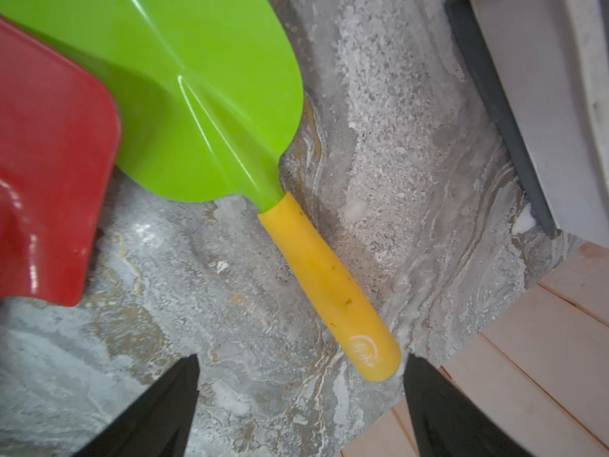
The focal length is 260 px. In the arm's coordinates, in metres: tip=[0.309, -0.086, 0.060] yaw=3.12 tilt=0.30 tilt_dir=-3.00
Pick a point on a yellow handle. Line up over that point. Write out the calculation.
Yellow handle: pixel (329, 285)
Where the gripper would land: (279, 288)
Gap right in the picture ~ 0.018 m
Gap up in the picture ~ 0.016 m
Picture right, in the arm's axes = (cos(yaw), sin(yaw)) = (cos(3.12), sin(3.12)) = (-1.000, 0.022)
Picture up, in the arm's axes = (-sin(yaw), cos(yaw)) = (-0.022, -1.000)
Move = gap right * picture right + gap up * picture up = 0.018 * (-1.000, 0.022) + 0.016 * (-0.022, -1.000) = (-0.018, -0.016) m
Target = tip + move = (0.309, -0.086) + (-0.018, -0.016) = (0.291, -0.102) m
Length of the move = sqrt((-0.018)**2 + (-0.016)**2) = 0.024 m
Lined up before the move (within 0.02 m)? 0.024 >= 0.02, so no
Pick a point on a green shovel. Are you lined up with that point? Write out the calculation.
Green shovel: pixel (190, 98)
Where the gripper would land: (279, 288)
Gap right in the picture ~ -0.030 m
Gap up in the picture ~ 0.086 m
Picture right, in the arm's axes = (cos(yaw), sin(yaw)) = (cos(3.12), sin(3.12)) = (-1.000, 0.022)
Picture up, in the arm's axes = (-sin(yaw), cos(yaw)) = (-0.022, -1.000)
Move = gap right * picture right + gap up * picture up = -0.030 * (-1.000, 0.022) + 0.086 * (-0.022, -1.000) = (0.028, -0.087) m
Target = tip + move = (0.309, -0.086) + (0.028, -0.087) = (0.337, -0.173) m
Length of the move = sqrt(0.028**2 + (-0.087)**2) = 0.091 m
Lined up (within 0.02 m)? 0.091 >= 0.02, so no
